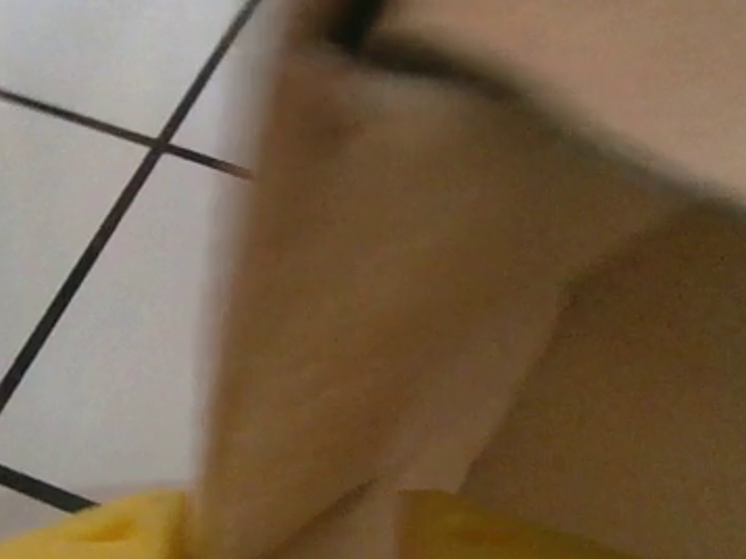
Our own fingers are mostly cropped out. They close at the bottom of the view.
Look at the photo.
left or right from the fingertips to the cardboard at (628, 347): right
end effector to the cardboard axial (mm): 94
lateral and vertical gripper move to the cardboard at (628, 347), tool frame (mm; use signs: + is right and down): [80, 39]
